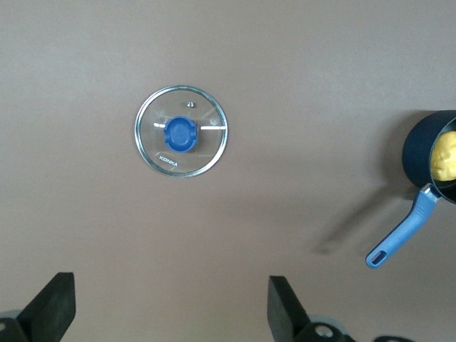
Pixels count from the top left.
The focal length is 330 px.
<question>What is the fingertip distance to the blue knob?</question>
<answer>422 millimetres.</answer>
